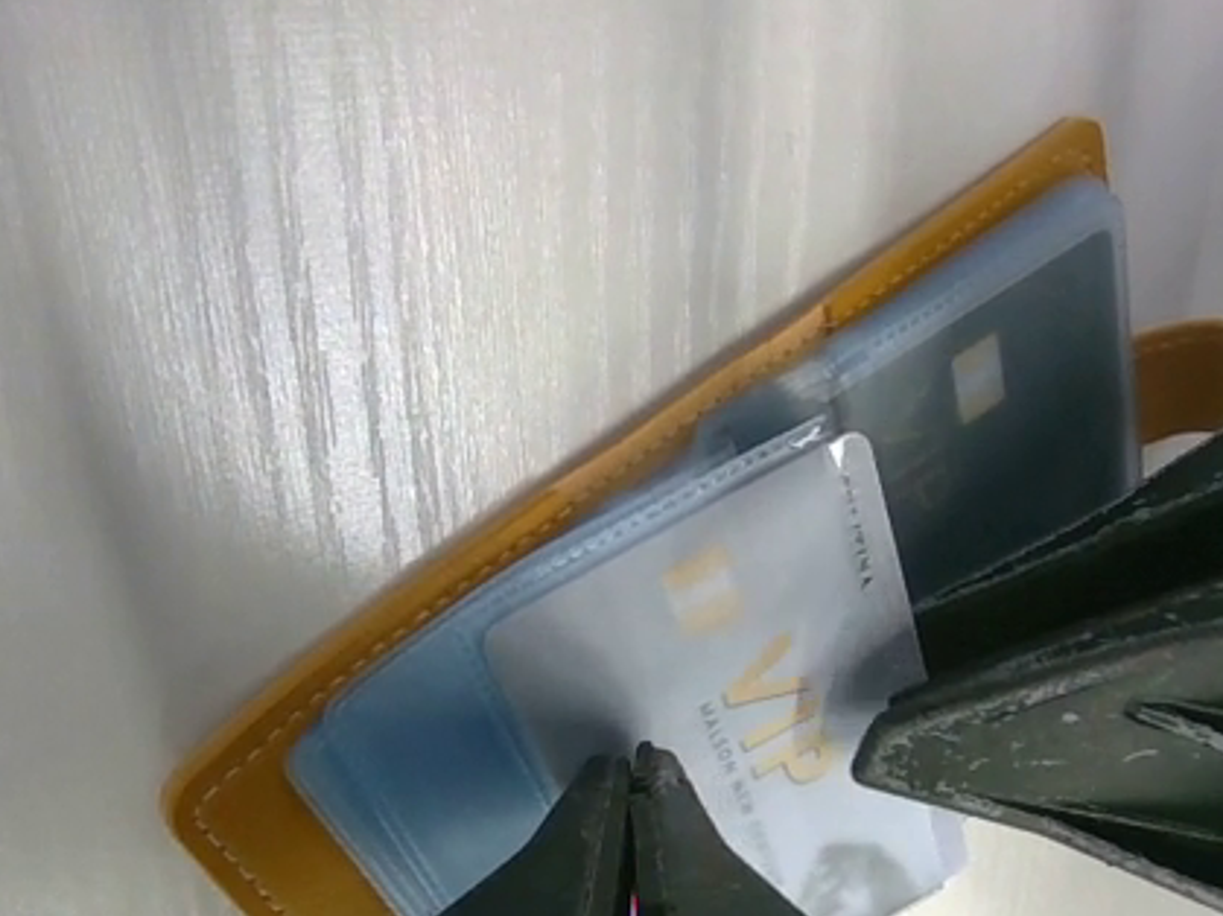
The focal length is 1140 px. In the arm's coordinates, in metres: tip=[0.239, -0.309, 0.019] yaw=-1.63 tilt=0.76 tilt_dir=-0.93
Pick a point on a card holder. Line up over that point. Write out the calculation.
Card holder: at (237, 812)
Going straight down, the gripper lands at: (592, 754)
Error right in the image ≈ -0.048 m
Error up in the image ≈ 0.010 m, after correcting for the viewing angle (in raw pixels, the point is below the landing spot)
Image right, in the arm's axes = (cos(yaw), sin(yaw)) = (cos(-1.63), sin(-1.63)) = (-0.059, -0.998)
Image up, in the arm's axes = (-sin(yaw), cos(yaw)) = (0.998, -0.059)
Move = error right · image right + error up · image up = -0.048 · (-0.059, -0.998) + 0.010 · (0.998, -0.059) = (0.013, 0.047) m
Target = tip + move = (0.239, -0.309) + (0.013, 0.047) = (0.252, -0.262) m
Distance to move = √(0.013² + 0.047²) = 0.049 m
Lined up already (within 0.02 m)? 0.049 ≥ 0.02, so no
